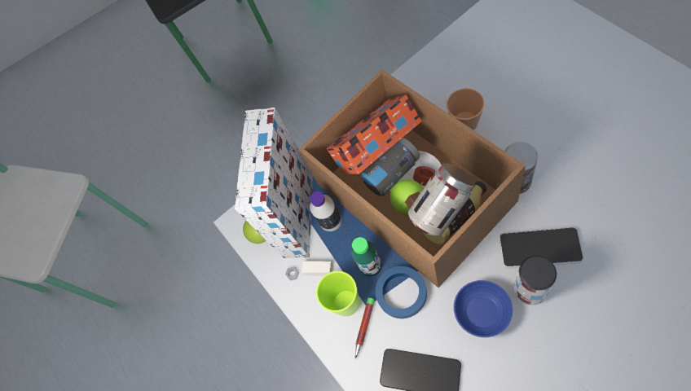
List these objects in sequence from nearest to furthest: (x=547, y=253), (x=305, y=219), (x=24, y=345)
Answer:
(x=547, y=253) → (x=305, y=219) → (x=24, y=345)

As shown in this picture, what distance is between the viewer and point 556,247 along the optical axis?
1.091 metres

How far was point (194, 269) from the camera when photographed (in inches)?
90.80

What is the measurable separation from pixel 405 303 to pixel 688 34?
2020 mm

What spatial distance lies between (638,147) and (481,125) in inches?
13.20

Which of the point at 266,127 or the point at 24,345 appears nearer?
the point at 266,127

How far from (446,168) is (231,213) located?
0.571 m

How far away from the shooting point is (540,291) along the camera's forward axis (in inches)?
37.82

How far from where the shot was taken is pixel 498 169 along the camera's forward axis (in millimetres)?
1084

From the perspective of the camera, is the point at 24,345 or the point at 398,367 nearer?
the point at 398,367

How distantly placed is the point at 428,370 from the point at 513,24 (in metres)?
0.885

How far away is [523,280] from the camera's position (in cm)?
96.7

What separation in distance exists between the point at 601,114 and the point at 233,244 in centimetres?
90.0

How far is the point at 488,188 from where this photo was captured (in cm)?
117.9

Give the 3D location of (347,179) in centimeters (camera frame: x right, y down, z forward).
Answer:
(0.5, -3.8, 126.1)

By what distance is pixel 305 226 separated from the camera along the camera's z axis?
1191 mm

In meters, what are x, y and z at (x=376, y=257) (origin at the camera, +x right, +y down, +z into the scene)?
(0.065, 0.127, 1.092)

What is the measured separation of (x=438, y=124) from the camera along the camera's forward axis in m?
1.138

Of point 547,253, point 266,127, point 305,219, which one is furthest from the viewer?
point 305,219

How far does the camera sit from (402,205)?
3.601 feet

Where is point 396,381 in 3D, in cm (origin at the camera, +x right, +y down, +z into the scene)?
(10.0, 36.7, 104.5)

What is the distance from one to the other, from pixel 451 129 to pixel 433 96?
0.233 m
